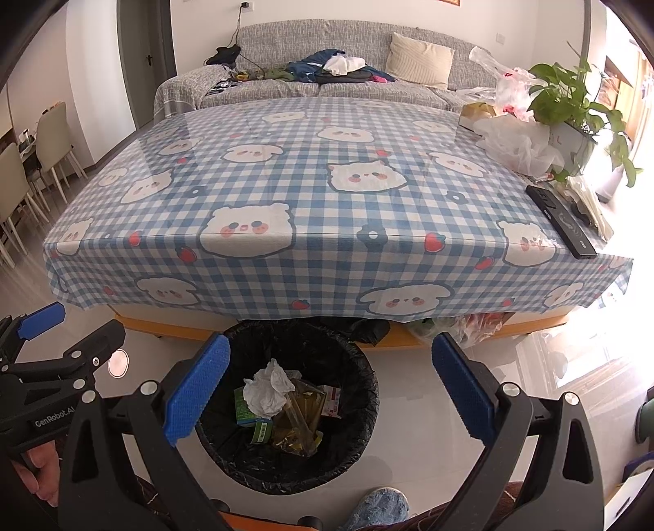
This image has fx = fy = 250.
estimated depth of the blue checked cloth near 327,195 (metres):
0.28
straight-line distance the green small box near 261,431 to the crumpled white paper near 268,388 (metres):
0.09
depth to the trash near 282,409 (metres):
0.42
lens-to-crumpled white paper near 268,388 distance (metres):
0.40
